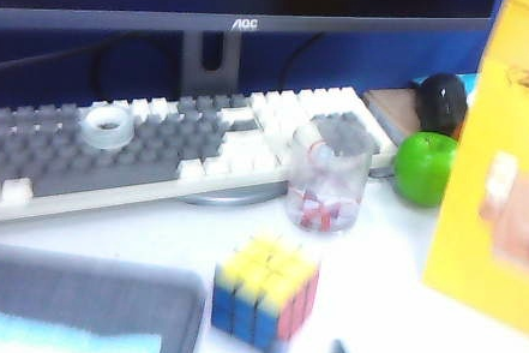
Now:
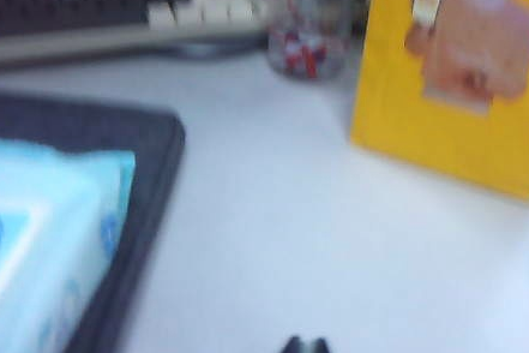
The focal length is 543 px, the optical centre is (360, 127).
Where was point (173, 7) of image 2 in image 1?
[203, 161]
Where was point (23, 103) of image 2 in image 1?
[62, 269]
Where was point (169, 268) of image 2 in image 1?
out of view
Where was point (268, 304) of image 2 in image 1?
out of view
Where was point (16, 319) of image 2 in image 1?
out of view
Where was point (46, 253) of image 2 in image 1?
out of view
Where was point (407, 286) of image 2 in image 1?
out of view
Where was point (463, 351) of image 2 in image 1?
out of view
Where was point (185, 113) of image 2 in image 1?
[206, 272]
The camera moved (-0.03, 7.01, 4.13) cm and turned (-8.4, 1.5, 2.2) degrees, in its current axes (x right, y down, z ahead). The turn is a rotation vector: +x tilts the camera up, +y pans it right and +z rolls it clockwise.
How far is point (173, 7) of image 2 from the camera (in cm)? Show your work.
Same point in image 1: (203, 161)
Lens distortion: small
Without the rotation = (203, 161) rotated by (8.4, -1.5, -2.2) degrees = (187, 88)
Shift in y = 88 - 7 = 81 px
Pixels from centre = 88 - 127 = -39 px
Depth = (focal length * move down - pixels from centre * move ahead) / shift = (543 * 7.01 - (-39) * 4.13) / 81 = (3806.43 - (-161.07)) / 81 = 3967.5 / 81 = 49.0 cm
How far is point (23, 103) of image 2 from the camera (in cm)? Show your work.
Same point in image 1: (62, 269)
Lens distortion: small
Without the rotation = (62, 269) rotated by (8.4, -1.5, -2.2) degrees = (56, 199)
Shift in y = 199 - 103 = 96 px
Pixels from centre = 199 - 127 = 72 px
Depth = (focal length * move down - pixels from centre * move ahead) / shift = (543 * 7.01 - 72 * 4.13) / 96 = (3806.43 - 297.36) / 96 = 3509.07 / 96 = 36.6 cm
